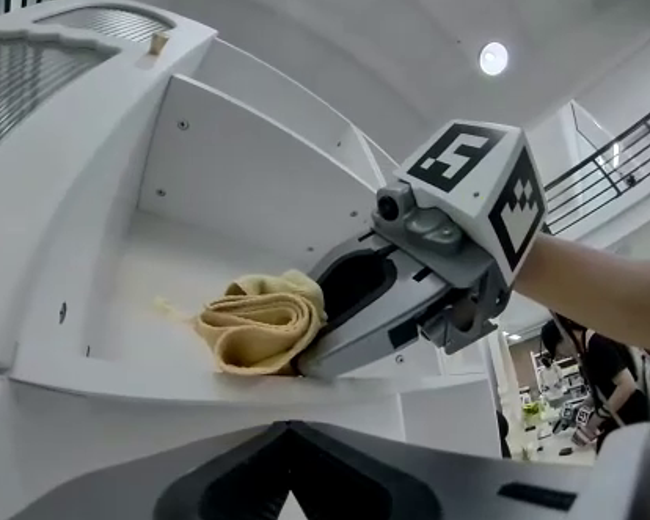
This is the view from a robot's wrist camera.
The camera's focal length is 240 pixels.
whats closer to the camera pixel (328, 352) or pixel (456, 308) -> pixel (328, 352)
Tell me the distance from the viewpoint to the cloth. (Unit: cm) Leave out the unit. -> 12.3
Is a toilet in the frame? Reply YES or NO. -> NO
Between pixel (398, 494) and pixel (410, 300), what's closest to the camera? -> pixel (398, 494)
